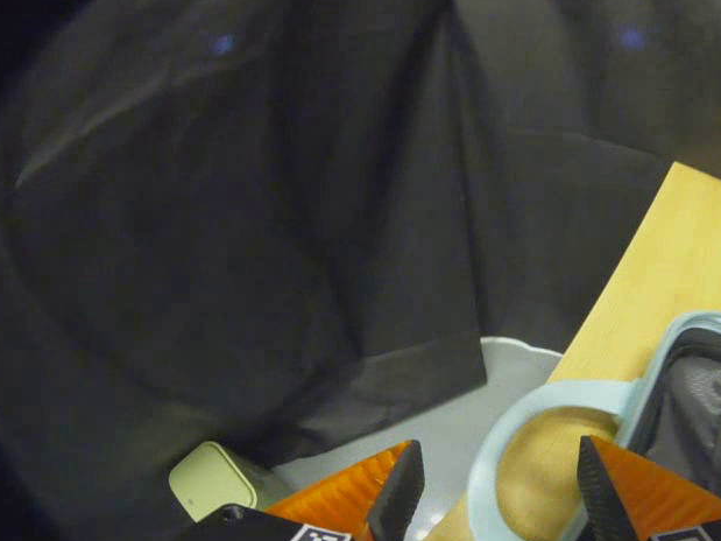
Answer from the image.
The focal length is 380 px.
[request] Kindly provide the distance between the spot at 353,33 and the spot at 629,505. [inches] Roughly is fine. Use a full sentence.
[reply] Going straight from the spot at 353,33 to the spot at 629,505 covers 21 inches.
[request] From the camera's point of view, which is nearer: the spot at 353,33 or the spot at 629,505? Use a full sentence.
[reply] In this photo, of the spot at 353,33 and the spot at 629,505, the one closer to the camera is the spot at 629,505.
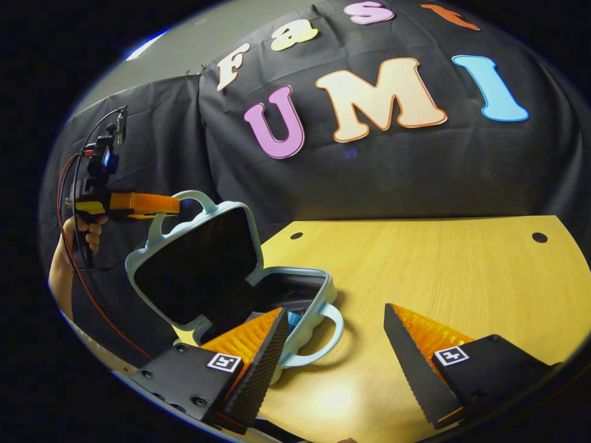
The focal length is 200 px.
[request] Kindly provide the distance between the spot at 448,169 and the spot at 327,347. [inches] Roughly is fine. Use a full sentence.
[reply] Going straight from the spot at 448,169 to the spot at 327,347 covers 25 inches.
[request] From the camera's point of view, which is nearer: the spot at 211,210 or the spot at 327,347? Use a full sentence.
[reply] In this photo, of the spot at 211,210 and the spot at 327,347, the one closer to the camera is the spot at 327,347.
